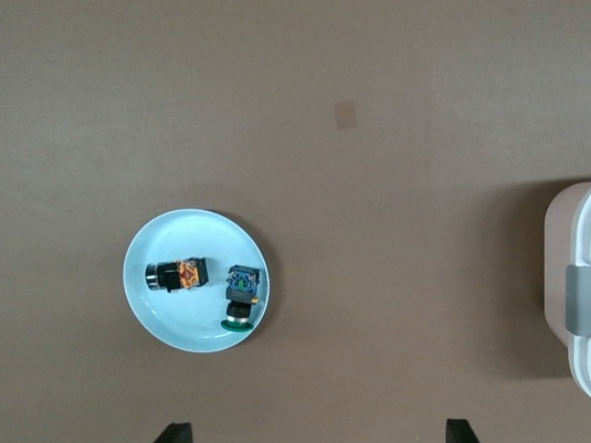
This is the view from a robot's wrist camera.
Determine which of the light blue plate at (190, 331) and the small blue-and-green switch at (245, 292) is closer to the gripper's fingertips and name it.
the small blue-and-green switch
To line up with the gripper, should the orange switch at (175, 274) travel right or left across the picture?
right
